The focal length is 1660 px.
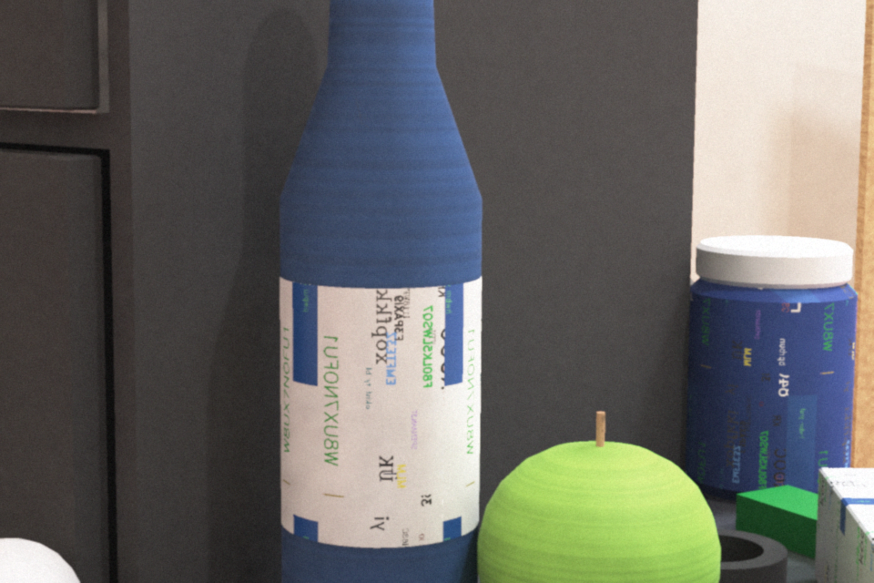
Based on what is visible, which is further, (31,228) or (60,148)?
(60,148)

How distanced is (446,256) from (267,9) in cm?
9.9

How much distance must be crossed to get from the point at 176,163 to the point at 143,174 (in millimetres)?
12

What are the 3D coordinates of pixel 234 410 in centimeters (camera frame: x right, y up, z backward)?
(-6.2, -3.7, -51.3)

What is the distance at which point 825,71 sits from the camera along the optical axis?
11.864 ft

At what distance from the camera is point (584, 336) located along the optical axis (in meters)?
0.640

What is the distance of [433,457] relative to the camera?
1.573ft

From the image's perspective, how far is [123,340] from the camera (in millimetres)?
485

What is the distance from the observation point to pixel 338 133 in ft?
1.549

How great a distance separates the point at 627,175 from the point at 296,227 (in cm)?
21.0

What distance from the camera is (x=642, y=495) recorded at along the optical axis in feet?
1.539

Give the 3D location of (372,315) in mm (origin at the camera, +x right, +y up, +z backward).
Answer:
(-18, -7, -469)

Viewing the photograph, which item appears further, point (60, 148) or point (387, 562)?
point (60, 148)

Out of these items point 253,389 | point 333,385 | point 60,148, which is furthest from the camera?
point 60,148

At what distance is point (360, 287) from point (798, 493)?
0.250 metres

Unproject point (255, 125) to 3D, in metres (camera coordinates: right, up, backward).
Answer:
(-0.055, 0.051, -0.507)

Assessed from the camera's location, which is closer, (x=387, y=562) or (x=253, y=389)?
(x=387, y=562)

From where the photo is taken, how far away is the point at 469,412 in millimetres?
489

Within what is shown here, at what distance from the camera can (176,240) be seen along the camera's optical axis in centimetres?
48.9

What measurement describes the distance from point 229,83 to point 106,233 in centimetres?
35.5

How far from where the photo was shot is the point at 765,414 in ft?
2.199

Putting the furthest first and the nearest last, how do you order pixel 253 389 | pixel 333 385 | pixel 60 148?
pixel 60 148, pixel 253 389, pixel 333 385

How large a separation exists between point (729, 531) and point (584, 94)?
0.171m
